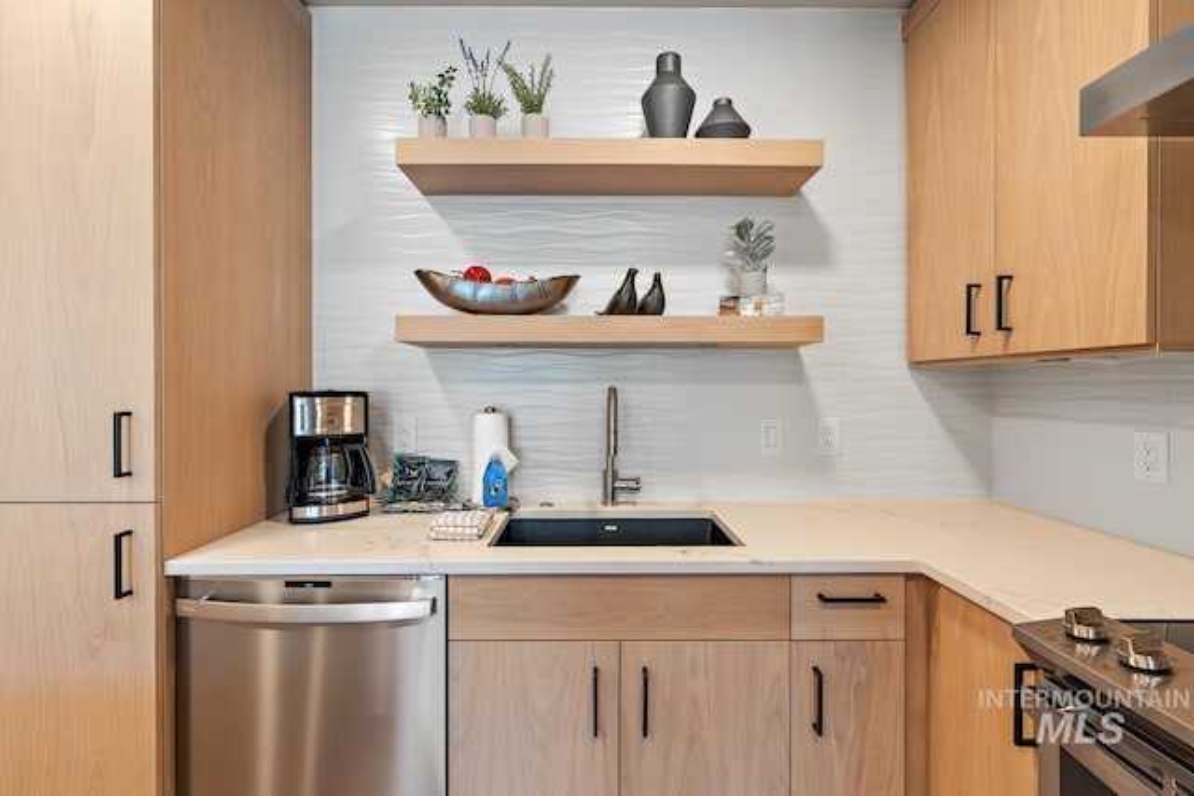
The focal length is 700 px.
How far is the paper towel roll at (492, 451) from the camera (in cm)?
202.9
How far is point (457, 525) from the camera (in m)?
1.684
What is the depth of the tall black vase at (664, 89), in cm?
193.8
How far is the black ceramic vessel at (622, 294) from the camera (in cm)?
194.2
